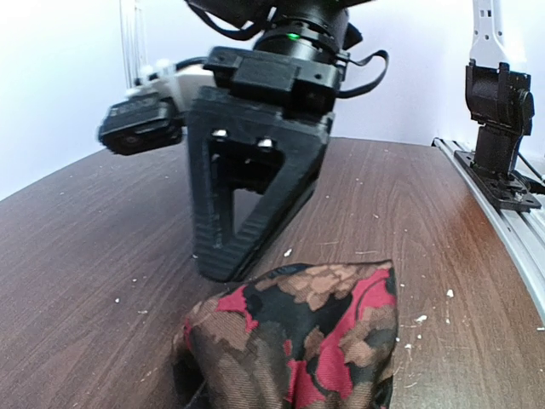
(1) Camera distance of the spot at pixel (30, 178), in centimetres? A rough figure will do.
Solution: 42 centimetres
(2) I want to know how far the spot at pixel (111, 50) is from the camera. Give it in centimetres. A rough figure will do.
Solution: 56 centimetres
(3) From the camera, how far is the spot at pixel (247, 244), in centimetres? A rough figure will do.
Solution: 12 centimetres
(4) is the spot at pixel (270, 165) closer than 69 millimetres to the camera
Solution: no
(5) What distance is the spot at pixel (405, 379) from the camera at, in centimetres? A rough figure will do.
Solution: 11 centimetres
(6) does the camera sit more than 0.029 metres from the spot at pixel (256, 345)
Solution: yes
